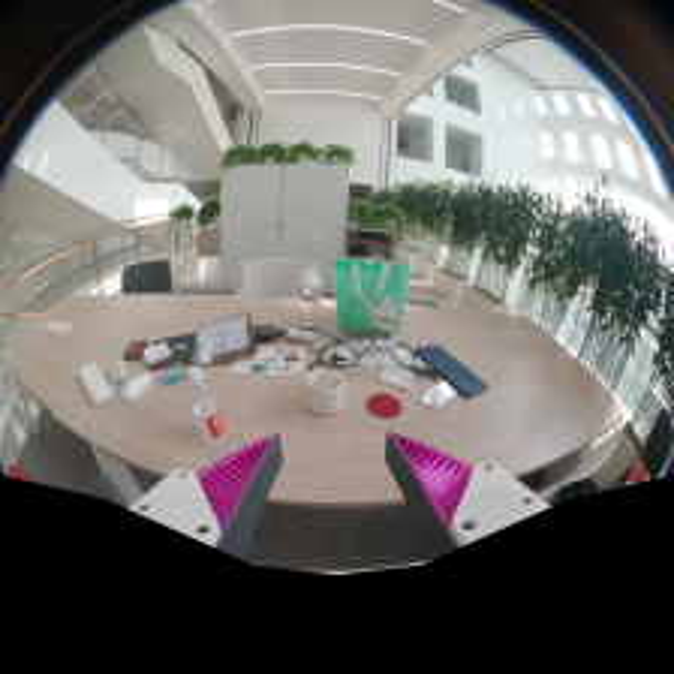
Which of these is closer to the viewer: the white mouse or the green bag?
[A] the green bag [B] the white mouse
Answer: [B]
Width of the green bag please.
[A] 0.247 m [B] 0.436 m [C] 0.079 m [D] 0.140 m
Answer: [A]
Judging from the image, how far is the white mouse at pixel x=136, y=383 from the red disc at pixel x=383, y=404?
[A] 3.145 m [B] 0.305 m [C] 1.444 m [D] 0.663 m
Answer: [D]
At what distance from the camera does the red disc at pixel x=383, y=404 appear?
[A] 0.322 m [B] 0.636 m [C] 0.163 m [D] 0.083 m
Answer: [B]
